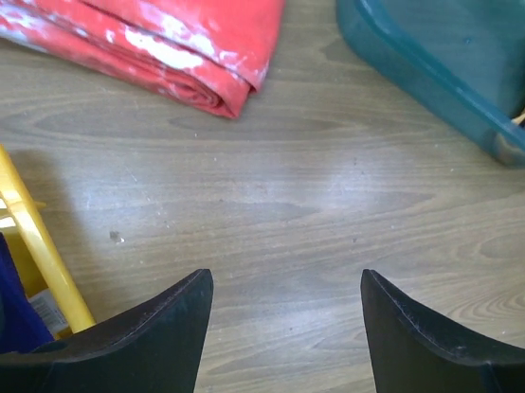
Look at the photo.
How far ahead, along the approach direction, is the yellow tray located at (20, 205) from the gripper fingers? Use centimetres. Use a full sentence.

Along where the gripper points, the separation between its tips and the yellow tray is 7.1 centimetres.

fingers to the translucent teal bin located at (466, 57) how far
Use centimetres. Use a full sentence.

The distance separating the translucent teal bin from the fingertips is 38.6 centimetres.

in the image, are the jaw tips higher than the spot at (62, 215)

No.

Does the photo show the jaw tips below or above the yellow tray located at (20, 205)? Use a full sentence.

The jaw tips appear below the yellow tray located at (20, 205) in the photo.

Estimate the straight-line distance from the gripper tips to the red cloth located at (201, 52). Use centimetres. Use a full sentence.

The Euclidean distance from the gripper fingertips to the red cloth is 20.7 centimetres.

